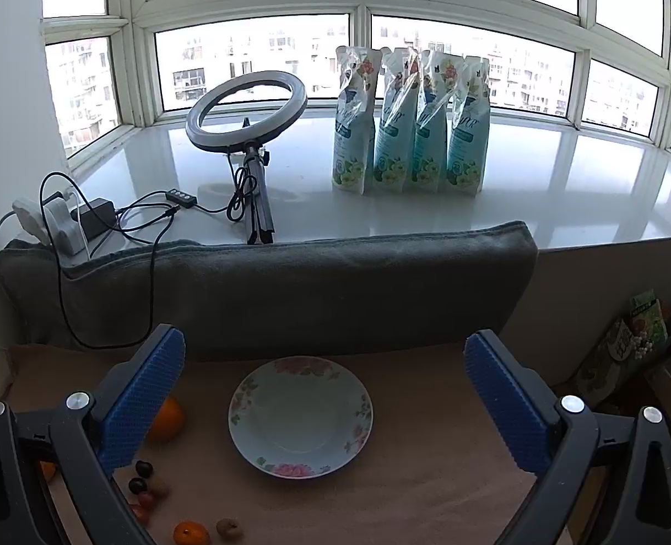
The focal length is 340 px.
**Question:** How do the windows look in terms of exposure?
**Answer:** Bright and overexposed

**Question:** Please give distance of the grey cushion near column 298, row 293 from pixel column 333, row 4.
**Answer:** 0.855 m

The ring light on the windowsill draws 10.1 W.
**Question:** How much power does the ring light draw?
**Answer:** 10.1 W

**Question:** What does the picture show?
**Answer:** Two gripper jaws reach over a brown surface with a white dish and some fruit, in front of a windowsill holding a ring light and several pouches.

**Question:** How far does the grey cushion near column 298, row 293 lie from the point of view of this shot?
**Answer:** 0.393 m

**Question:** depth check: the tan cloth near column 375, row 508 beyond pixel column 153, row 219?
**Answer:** No

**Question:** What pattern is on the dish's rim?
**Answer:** Pink flowers

